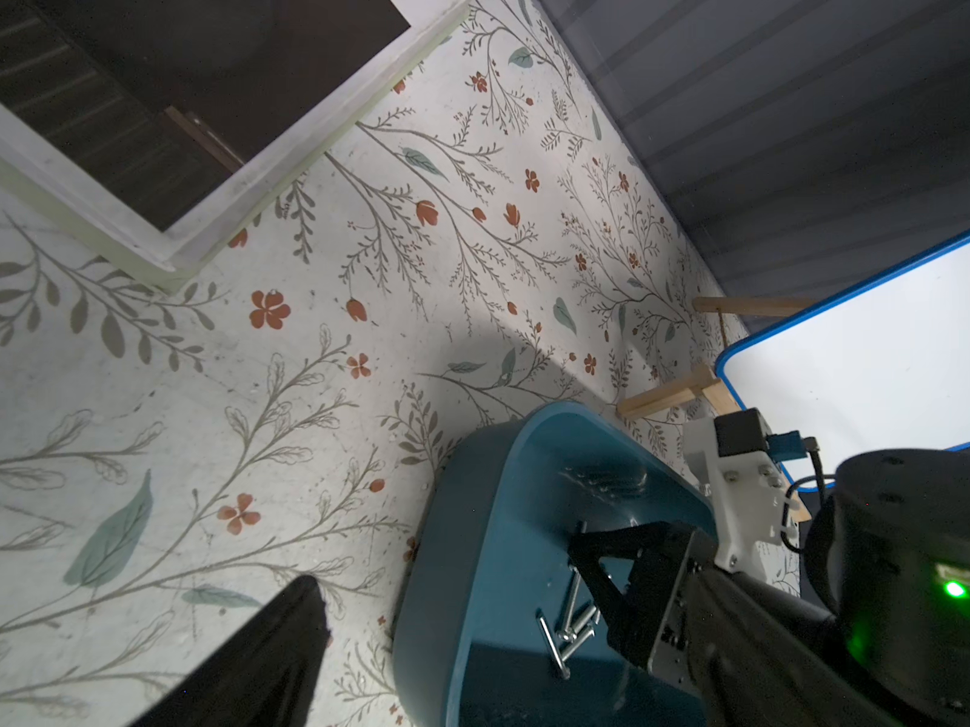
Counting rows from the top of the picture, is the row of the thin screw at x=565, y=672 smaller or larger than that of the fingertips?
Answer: larger
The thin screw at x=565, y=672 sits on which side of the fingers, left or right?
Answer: right
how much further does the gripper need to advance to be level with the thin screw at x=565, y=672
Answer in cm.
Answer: 8.2 cm
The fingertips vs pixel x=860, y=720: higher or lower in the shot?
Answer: higher
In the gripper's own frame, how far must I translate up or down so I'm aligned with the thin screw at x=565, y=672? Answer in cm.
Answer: down: 18.7 cm
